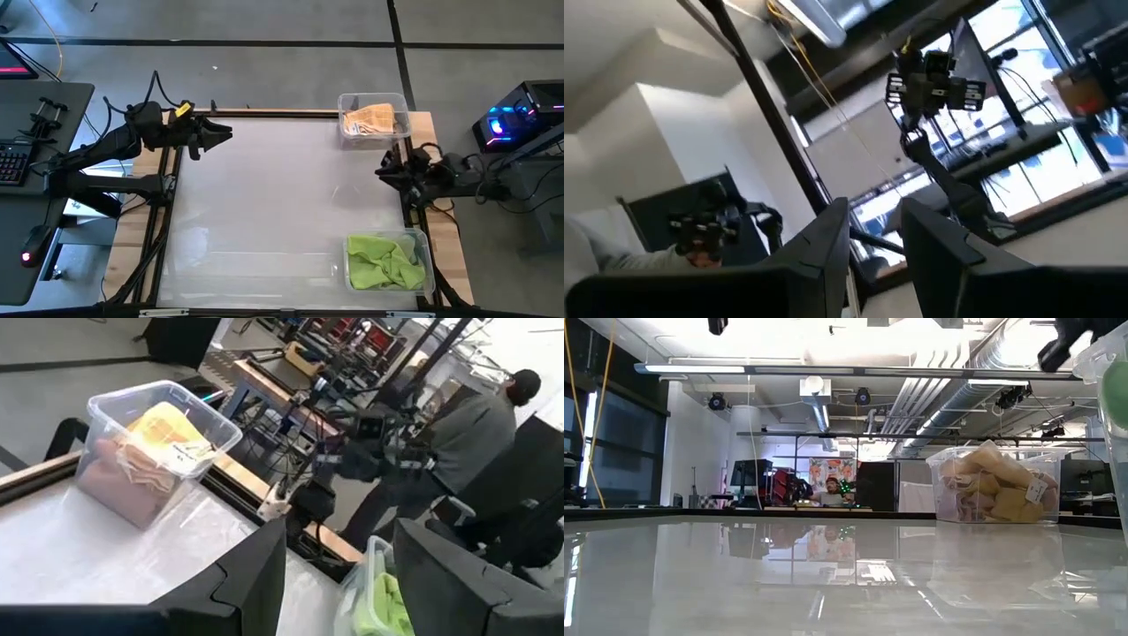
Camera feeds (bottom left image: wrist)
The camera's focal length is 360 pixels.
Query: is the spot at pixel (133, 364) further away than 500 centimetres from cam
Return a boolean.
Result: False
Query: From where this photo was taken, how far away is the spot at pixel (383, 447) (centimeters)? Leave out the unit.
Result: 58.2
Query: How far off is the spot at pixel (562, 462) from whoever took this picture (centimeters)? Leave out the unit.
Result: 288.9
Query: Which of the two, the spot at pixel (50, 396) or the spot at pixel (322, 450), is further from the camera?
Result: spot at pixel (50, 396)
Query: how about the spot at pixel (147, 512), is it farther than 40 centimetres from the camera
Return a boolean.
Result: True
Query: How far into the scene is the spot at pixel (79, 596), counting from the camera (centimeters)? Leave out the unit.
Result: 46.7
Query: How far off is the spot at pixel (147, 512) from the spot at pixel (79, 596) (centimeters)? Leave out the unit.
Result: 15.7
